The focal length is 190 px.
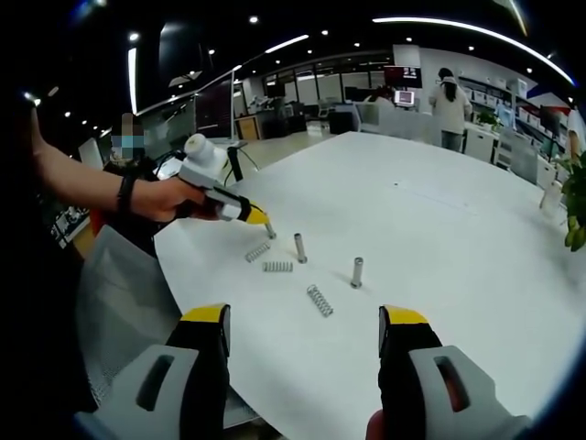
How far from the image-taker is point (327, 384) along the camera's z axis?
0.168 meters

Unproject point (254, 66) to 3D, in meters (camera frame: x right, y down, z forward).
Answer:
(-1.459, -4.969, 4.488)

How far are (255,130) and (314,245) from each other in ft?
16.797

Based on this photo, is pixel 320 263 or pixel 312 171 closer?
pixel 320 263

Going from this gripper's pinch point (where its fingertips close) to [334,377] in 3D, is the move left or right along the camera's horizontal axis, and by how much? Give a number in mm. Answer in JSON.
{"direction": "right", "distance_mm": 36}

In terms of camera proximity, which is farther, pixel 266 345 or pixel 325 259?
pixel 325 259

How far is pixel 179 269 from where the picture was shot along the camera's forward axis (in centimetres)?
35.5

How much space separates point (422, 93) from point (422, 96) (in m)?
0.067

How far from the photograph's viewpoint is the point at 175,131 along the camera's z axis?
172.54 inches

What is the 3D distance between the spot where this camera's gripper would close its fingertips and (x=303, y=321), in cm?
13.9

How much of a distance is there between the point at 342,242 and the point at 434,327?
0.224 metres

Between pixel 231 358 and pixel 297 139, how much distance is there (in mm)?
4618

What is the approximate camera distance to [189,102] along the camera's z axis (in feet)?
14.135

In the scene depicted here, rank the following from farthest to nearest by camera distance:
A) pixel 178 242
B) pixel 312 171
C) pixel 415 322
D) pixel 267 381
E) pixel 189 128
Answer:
pixel 189 128, pixel 312 171, pixel 178 242, pixel 267 381, pixel 415 322

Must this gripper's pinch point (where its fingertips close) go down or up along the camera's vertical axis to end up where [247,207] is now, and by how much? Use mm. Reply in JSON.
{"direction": "up", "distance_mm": 90}

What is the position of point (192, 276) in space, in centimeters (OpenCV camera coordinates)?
(-21.6, 10.5, 33.7)

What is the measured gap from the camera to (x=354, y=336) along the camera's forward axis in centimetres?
21.4

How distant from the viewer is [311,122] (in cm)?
496.6

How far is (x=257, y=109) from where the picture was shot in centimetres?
474.3

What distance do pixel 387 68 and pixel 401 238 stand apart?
3458 mm

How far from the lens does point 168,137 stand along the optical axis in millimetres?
4325

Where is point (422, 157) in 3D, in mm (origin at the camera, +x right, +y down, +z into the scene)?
(517, -284, 669)

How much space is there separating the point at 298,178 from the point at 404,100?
10.339ft

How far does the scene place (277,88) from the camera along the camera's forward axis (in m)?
4.564

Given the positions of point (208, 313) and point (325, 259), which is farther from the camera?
point (325, 259)

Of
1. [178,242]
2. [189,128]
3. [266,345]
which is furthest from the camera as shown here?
[189,128]

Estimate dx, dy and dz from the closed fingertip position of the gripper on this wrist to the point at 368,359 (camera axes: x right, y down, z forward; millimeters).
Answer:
(79, 104, 59)
